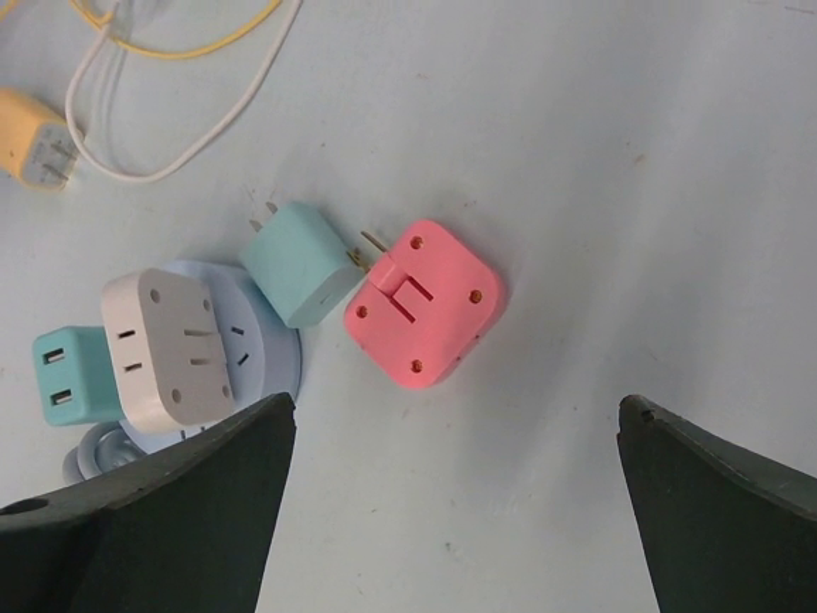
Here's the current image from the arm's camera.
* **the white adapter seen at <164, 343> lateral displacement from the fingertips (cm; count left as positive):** +11.1
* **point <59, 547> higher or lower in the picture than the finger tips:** lower
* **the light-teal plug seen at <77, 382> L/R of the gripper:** left
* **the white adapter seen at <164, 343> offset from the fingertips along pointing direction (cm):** 5.1
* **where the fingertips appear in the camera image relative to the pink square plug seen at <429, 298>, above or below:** below
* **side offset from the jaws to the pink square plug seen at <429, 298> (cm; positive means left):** +1.2
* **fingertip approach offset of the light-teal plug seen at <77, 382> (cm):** 4.9
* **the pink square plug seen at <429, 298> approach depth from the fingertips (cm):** 8.5
